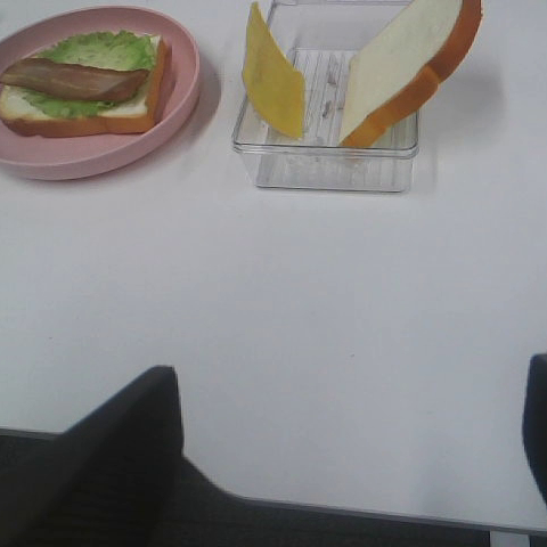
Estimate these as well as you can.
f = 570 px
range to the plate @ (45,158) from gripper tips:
435 mm
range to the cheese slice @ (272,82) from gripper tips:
381 mm
